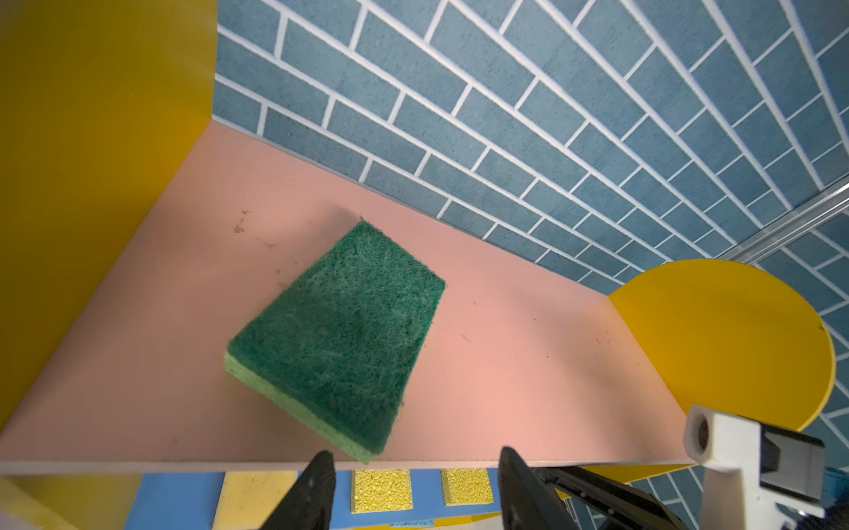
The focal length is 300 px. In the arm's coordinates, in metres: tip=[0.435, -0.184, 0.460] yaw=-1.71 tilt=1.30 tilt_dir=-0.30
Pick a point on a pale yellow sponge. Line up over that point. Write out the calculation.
Pale yellow sponge: pixel (381, 490)
Where the gripper would land: (356, 494)
Gap right in the picture ≈ 0.134 m
Gap up in the picture ≈ 0.067 m
Picture right, in the arm's axes = (cos(yaw), sin(yaw)) = (cos(-1.71), sin(-1.71)) = (-0.139, -0.990)
Picture up, in the arm's axes = (-sin(yaw), cos(yaw)) = (0.990, -0.139)
Move = gap right * picture right + gap up * picture up = 0.134 * (-0.139, -0.990) + 0.067 * (0.990, -0.139) = (0.048, -0.142) m
New position = tip + move = (0.435, -0.184) + (0.048, -0.142) = (0.483, -0.326) m
Distance to move = sqrt(0.048^2 + (-0.142)^2) = 0.150 m
Lined up already (within 0.02 m)? 0.150 >= 0.02, so no
